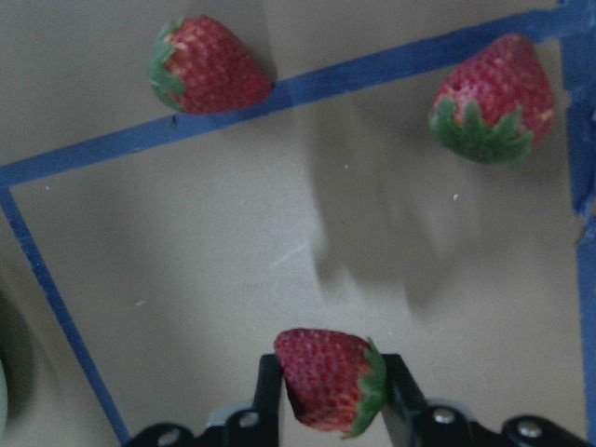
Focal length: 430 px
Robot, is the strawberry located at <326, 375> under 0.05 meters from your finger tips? yes
